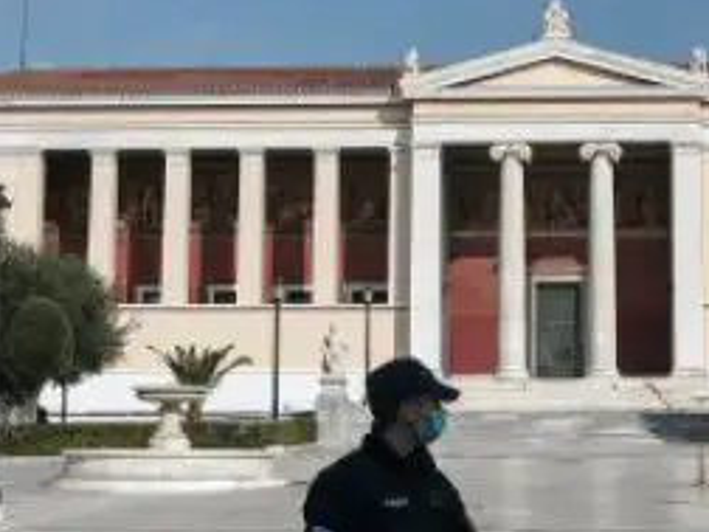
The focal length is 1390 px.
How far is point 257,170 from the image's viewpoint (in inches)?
2407

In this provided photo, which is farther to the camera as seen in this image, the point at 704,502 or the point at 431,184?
the point at 431,184

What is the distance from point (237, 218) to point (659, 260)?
1863 centimetres

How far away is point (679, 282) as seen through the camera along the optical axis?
5683 centimetres

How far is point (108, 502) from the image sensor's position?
86.0 ft

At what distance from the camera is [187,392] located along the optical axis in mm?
31007

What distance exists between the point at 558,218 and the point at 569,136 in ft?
16.5

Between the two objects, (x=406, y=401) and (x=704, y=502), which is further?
(x=704, y=502)

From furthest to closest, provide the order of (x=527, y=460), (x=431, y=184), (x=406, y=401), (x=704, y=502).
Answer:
(x=431, y=184)
(x=527, y=460)
(x=704, y=502)
(x=406, y=401)

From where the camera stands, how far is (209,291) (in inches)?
2480

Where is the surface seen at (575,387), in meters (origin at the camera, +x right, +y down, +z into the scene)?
(8.51, 4.64, 53.09)

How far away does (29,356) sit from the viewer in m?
38.4

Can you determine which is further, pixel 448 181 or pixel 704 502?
pixel 448 181

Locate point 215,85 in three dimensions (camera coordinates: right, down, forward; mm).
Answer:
(-6139, -8118, 66010)

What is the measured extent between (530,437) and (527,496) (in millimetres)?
17433

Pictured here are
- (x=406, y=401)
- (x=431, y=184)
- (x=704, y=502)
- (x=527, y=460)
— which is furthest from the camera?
(x=431, y=184)

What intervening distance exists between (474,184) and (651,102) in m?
9.10

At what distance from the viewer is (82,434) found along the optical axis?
40.2 m

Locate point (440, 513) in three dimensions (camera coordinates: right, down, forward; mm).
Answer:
(247, 716, 4000)

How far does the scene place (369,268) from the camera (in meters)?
62.5

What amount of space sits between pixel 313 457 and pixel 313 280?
25.9 m

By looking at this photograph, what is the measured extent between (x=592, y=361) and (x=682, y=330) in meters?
4.04

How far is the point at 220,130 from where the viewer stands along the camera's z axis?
6175 cm
